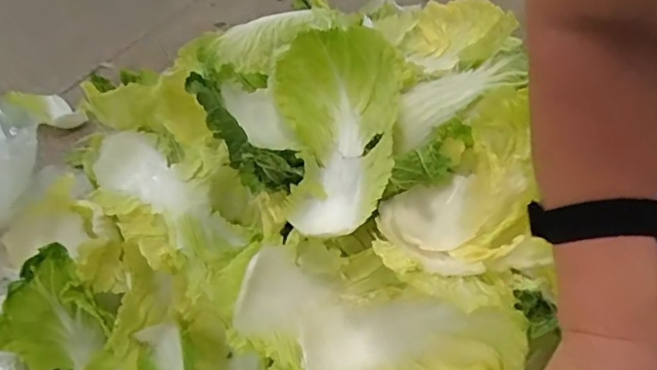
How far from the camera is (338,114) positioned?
665mm

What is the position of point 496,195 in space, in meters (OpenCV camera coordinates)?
(0.191, 0.012, 0.598)

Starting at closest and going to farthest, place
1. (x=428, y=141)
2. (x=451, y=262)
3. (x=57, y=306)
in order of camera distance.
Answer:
(x=451, y=262) < (x=428, y=141) < (x=57, y=306)

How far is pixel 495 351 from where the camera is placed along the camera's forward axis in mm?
540

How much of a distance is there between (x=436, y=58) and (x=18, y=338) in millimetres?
672

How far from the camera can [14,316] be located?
656 mm

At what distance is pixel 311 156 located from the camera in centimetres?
62.3

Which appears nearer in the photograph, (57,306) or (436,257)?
(436,257)

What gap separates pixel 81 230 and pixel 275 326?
1.283 feet

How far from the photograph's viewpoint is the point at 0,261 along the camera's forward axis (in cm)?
73.5

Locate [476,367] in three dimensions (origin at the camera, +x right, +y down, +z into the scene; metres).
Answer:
(0.151, 0.186, 0.533)

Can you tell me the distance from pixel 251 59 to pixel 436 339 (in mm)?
460

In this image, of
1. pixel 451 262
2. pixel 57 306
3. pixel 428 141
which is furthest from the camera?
pixel 57 306

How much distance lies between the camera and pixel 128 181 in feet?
2.401

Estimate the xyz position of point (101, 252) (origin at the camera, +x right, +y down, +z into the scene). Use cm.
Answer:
(-29.1, 8.6, 68.6)

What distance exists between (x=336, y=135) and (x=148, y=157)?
0.905ft

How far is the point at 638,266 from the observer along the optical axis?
29.2 centimetres

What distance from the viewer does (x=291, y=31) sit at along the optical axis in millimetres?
788

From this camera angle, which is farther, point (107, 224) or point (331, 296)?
point (107, 224)

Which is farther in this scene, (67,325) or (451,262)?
(67,325)

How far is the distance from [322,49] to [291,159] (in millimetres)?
152

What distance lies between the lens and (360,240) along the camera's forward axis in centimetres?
60.5

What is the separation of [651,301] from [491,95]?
36.5 cm
